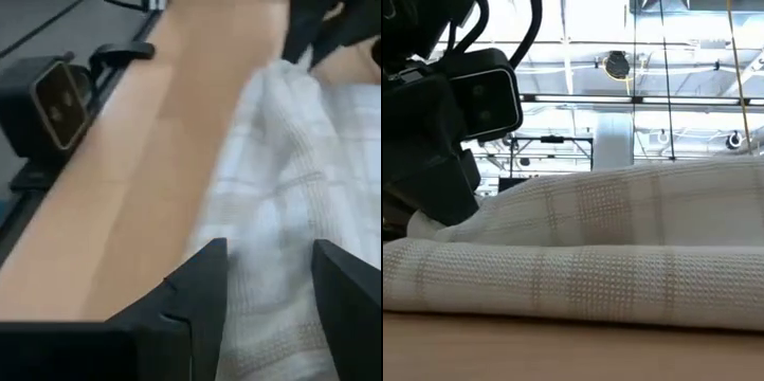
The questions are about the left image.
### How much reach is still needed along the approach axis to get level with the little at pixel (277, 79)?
roughly 5.7 inches

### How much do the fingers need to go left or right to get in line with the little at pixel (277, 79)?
0.5 inches to the right

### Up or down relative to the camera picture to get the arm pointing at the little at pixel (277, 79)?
up

